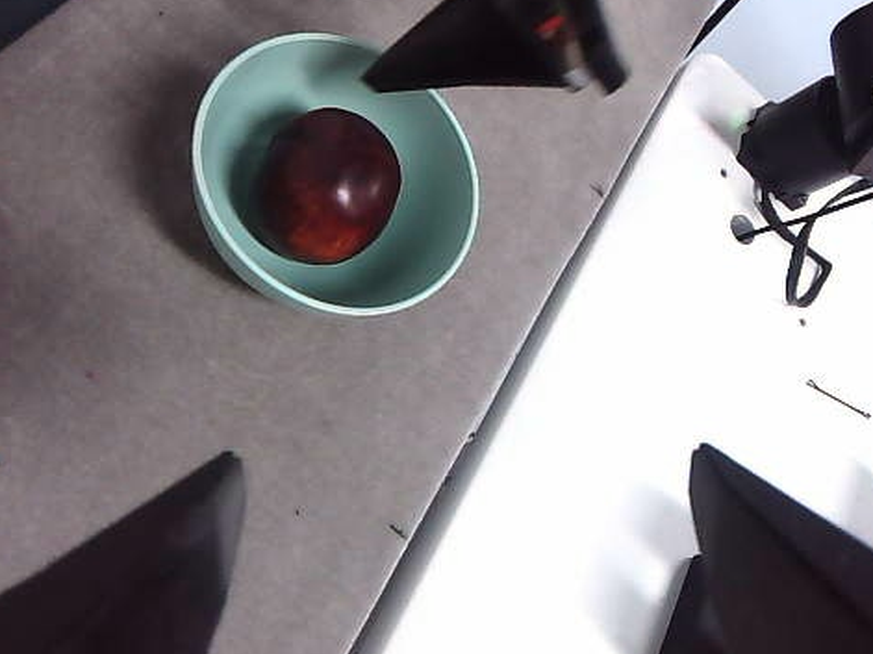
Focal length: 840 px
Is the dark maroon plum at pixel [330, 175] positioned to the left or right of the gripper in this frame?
Left
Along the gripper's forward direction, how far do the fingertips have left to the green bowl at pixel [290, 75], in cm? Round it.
About 26 cm
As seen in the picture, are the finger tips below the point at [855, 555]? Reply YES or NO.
NO
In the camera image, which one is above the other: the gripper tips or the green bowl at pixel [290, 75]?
The green bowl at pixel [290, 75]
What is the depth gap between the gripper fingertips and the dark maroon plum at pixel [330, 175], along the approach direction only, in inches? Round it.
About 9 in
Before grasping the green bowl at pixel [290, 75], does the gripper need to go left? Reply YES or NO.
YES
